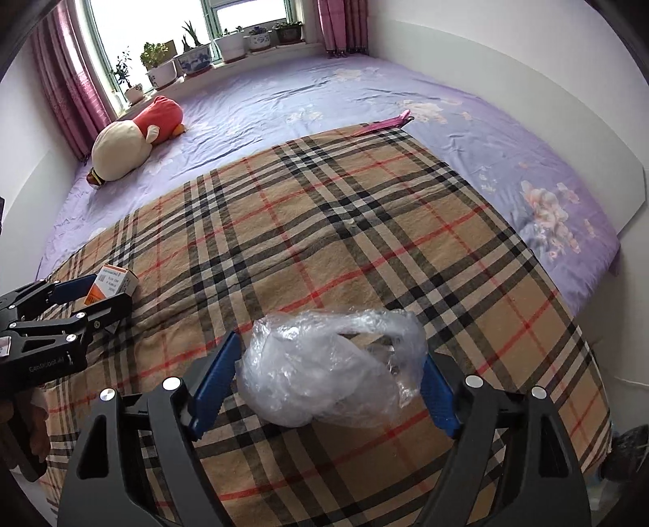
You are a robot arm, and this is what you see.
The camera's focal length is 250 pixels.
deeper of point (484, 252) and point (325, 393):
point (484, 252)
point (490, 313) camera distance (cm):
12.0
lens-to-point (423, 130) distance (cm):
68.3
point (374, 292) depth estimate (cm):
13.7
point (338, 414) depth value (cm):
9.4
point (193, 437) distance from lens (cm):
5.5
